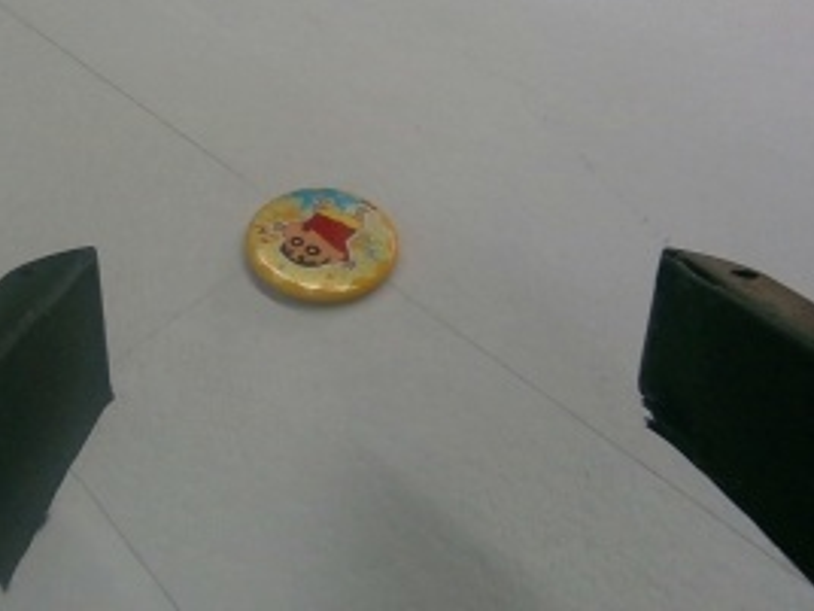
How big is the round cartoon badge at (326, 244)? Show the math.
True size ≈ 4.3 cm
Edges: (247, 244), (396, 244)
Size in the image = 396 − 247 = 149 px
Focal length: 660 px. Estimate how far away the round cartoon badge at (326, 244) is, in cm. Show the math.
Distance = focal length × true size / size in the image = 660 × 4.3 / 149 = 19.0 cm
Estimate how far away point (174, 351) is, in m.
0.174
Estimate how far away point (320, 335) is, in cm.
17.6
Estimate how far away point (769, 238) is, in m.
0.198
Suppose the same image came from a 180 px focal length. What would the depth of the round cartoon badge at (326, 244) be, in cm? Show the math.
Distance = focal length × true size / size in the image = 180 × 4.3 / 149 = 5.2 cm
